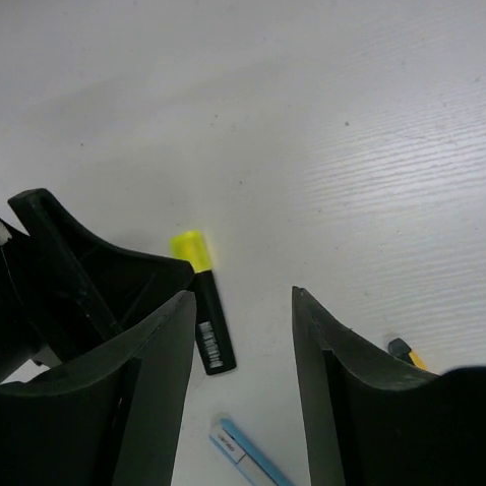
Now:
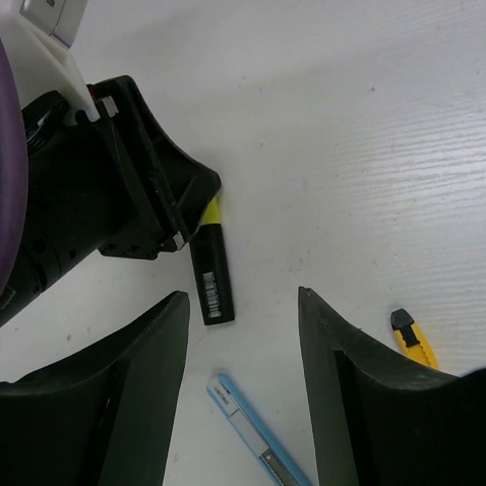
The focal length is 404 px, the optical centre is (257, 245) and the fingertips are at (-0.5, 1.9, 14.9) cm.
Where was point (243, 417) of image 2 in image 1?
[251, 462]
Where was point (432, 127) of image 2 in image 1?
[408, 159]
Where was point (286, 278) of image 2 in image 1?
[279, 315]
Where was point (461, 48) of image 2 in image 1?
[426, 82]
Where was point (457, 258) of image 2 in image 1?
[444, 284]
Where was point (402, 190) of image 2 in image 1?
[385, 221]
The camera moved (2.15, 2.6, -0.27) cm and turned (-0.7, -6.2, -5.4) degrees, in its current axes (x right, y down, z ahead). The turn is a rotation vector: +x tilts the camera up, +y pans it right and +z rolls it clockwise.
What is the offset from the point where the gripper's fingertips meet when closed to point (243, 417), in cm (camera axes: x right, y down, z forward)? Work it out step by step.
In image 1: (251, 462)
Lens distortion: small
Corrected for the turn = (251, 462) rotated by (0.7, 6.2, 5.4) degrees = (275, 457)
Disparity in y = 457 - 417 = 40 px
Pixels from centre = 457 - 245 = 212 px
Depth = (focal length × move down - pixels from centre × move ahead) / disparity = (404 × 2.6 - 212 × (-0.27)) / 40 = (1050.4 - (-57.24)) / 40 = 1107.64 / 40 = 27.7 cm
Right of the camera = (x - centre x) × depth / focal length = (243 - 257) × 27.7 / 404 = -1.0 cm
Down from the camera = (y - centre y) × depth / focal length = (417 - 245) × 27.7 / 404 = 11.8 cm
From the fingertips = (right, down, depth) - fingertips = (-1.0, 11.8, 27.7) - (-0.5, 1.9, 14.9) = (-0.5, 9.9, 12.8) cm
Between the fingers? no
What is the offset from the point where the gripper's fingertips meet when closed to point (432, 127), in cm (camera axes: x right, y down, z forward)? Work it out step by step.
In image 1: (408, 159)
Lens distortion: small
Corrected for the turn = (408, 159) rotated by (0.7, 6.2, 5.4) degrees = (469, 167)
Disparity in y = 167 - 127 = 40 px
Pixels from centre = 167 - 245 = -78 px
Depth = (focal length × move down - pixels from centre × move ahead) / disparity = (404 × 2.6 - (-78) × (-0.27)) / 40 = (1050.4 - 21.06) / 40 = 1029.34 / 40 = 25.7 cm
Right of the camera = (x - centre x) × depth / focal length = (432 - 257) × 25.7 / 404 = 11.1 cm
Down from the camera = (y - centre y) × depth / focal length = (127 - 245) × 25.7 / 404 = -7.5 cm
From the fingertips = (right, down, depth) - fingertips = (11.1, -7.5, 25.7) - (-0.5, 1.9, 14.9) = (11.6, -9.4, 10.8) cm
Between the fingers? no
